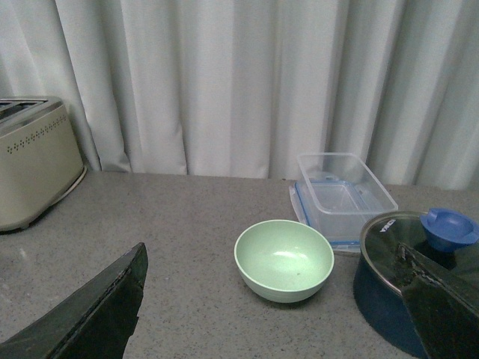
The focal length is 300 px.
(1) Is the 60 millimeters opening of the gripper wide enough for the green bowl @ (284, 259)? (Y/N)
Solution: N
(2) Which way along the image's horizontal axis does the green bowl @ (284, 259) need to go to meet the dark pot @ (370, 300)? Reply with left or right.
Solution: right
